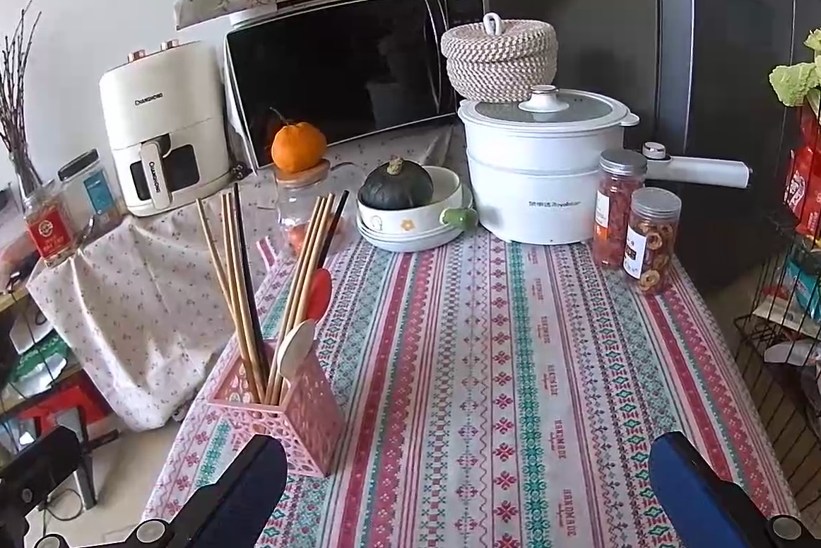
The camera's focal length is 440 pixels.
Question: which one is more distant the dark squash at (398, 184) or the white electric pot
Answer: dark squash

Question: Would a 0.23 meters slot accommodate the dark squash at (398, 184) widthwise? True or false?
Answer: True.

Question: Need the closer of the tall grey fridge and the pink perforated utensil holder to the camera.
Answer: pink perforated utensil holder

